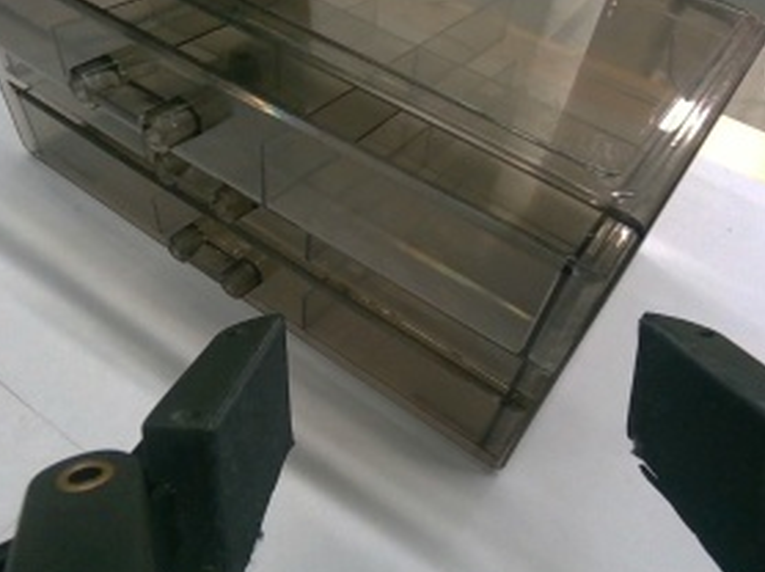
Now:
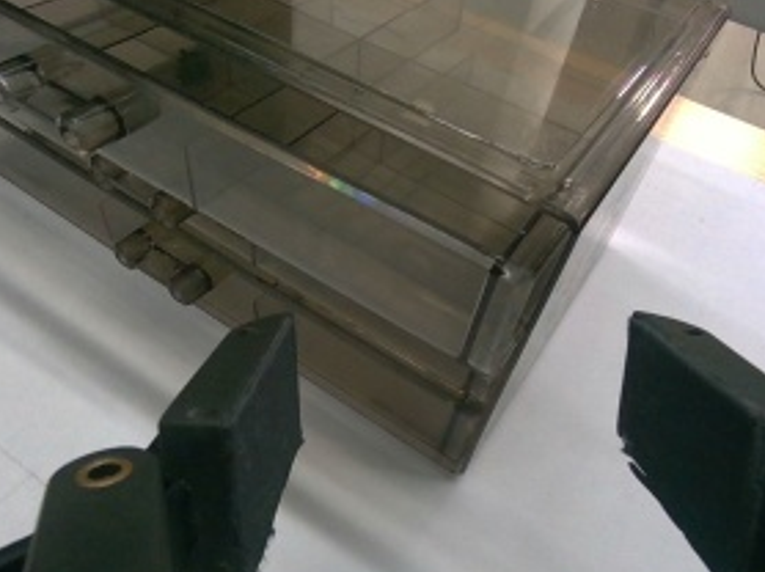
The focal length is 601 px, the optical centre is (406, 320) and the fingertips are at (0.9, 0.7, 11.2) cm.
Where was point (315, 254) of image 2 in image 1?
[376, 250]
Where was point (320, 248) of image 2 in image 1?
[382, 245]
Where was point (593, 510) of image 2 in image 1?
[627, 507]
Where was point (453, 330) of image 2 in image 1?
[513, 326]
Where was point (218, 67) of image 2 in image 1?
[267, 67]
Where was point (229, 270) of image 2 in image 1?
[279, 265]
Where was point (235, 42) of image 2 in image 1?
[306, 45]
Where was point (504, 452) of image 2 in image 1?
[543, 448]
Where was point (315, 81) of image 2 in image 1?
[384, 84]
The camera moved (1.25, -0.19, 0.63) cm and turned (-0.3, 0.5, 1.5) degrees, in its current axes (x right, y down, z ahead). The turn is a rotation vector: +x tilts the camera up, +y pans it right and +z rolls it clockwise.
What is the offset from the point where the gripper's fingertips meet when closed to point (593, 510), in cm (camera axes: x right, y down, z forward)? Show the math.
In image 1: (627, 507)
Lens distortion: small
With the camera's turn undone = (627, 507) rotated by (0.3, -0.5, -1.5) degrees = (625, 497)
Shift in x = 625 − 593 = 32 px
Pixels from centre = 625 − 406 = 219 px
Depth = (focal length × move right − pixels from centre × move ahead) / shift = (601 × 1.25 − 219 × 0.63) / 32 = (751.25 − 137.97) / 32 = 613.28 / 32 = 19.2 cm
Right of the camera = (x − centre x) × depth / focal length = (593 − 406) × 19.2 / 601 = 6.0 cm
Down from the camera = (y − centre y) × depth / focal length = (510 − 320) × 19.2 / 601 = 6.1 cm
From the fingertips = (right, down, depth) − fingertips = (6.0, 6.1, 19.2) − (0.9, 0.7, 11.2) = (5.1, 5.4, 8.0) cm
Would the fingertips close on that exact spot? no
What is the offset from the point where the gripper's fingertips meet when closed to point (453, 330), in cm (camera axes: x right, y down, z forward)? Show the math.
In image 1: (513, 326)
Lens distortion: small
With the camera's turn undone = (513, 326) rotated by (0.3, -0.5, -1.5) degrees = (508, 320)
Shift in x = 508 − 453 = 55 px
Pixels from centre = 508 − 406 = 102 px
Depth = (focal length × move right − pixels from centre × move ahead) / shift = (601 × 1.25 − 102 × 0.63) / 55 = (751.25 − 64.26) / 55 = 686.99 / 55 = 12.5 cm
Right of the camera = (x − centre x) × depth / focal length = (453 − 406) × 12.5 / 601 = 1.0 cm
Down from the camera = (y − centre y) × depth / focal length = (330 − 320) × 12.5 / 601 = 0.2 cm
From the fingertips = (right, down, depth) − fingertips = (1.0, 0.2, 12.5) − (0.9, 0.7, 11.2) = (0.1, -0.5, 1.3) cm
Would the fingertips close on that exact spot? maybe
